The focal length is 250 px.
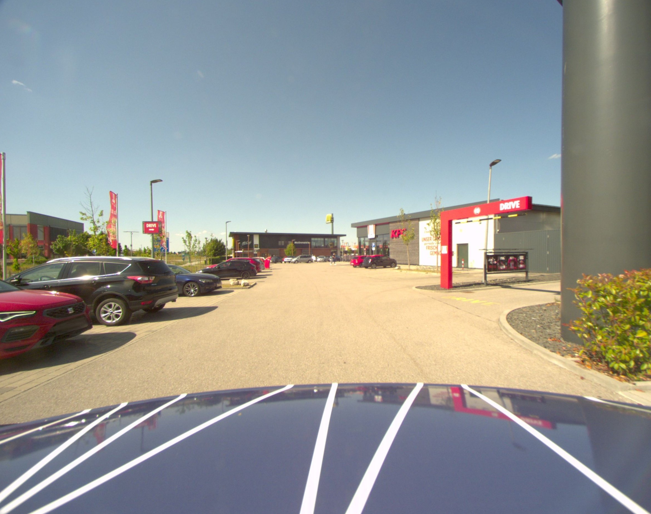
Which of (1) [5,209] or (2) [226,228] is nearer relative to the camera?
(1) [5,209]

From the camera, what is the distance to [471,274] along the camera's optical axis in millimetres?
18526

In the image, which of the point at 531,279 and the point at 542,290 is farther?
the point at 531,279

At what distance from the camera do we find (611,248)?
3.77 m

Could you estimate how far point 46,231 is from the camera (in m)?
63.8

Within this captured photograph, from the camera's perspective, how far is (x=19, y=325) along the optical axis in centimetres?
397

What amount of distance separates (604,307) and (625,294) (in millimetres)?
338

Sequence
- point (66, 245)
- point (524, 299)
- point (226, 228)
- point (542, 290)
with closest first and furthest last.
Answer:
point (524, 299) < point (542, 290) < point (226, 228) < point (66, 245)

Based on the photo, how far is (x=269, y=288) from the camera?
14006mm

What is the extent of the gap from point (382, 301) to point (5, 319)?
857 cm

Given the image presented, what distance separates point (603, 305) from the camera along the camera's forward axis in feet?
8.97

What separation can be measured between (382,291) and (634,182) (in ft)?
27.9

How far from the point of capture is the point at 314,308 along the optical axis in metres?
8.38

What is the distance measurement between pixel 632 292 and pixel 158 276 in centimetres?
916

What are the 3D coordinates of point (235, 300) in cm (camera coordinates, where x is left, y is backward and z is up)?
(367, -1043, -178)

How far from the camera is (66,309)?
15.3 ft

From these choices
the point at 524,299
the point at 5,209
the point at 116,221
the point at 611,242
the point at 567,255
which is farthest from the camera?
the point at 116,221

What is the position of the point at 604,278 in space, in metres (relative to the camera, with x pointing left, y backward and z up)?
(-4.39, -3.79, -0.35)

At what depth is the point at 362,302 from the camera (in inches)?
353

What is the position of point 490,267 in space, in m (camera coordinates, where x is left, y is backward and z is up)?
(-7.58, -11.29, -0.50)

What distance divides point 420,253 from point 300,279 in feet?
52.2

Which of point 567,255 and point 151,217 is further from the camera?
point 151,217

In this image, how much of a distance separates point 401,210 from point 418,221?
22.9 ft
